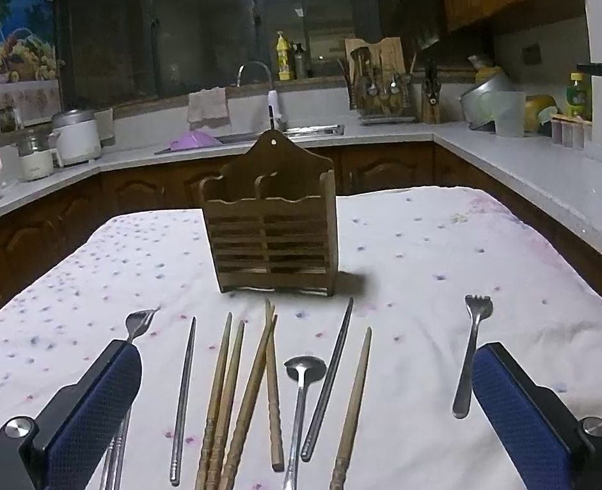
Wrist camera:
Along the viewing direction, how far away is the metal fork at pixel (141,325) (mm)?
around 417 millimeters

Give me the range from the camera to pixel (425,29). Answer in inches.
around 72.4 inches

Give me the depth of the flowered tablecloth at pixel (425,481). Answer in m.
around 0.208 meters

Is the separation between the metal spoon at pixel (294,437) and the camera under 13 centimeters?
nope

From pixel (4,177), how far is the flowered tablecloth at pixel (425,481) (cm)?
around 204.0 centimeters

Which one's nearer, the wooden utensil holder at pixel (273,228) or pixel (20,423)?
pixel (20,423)

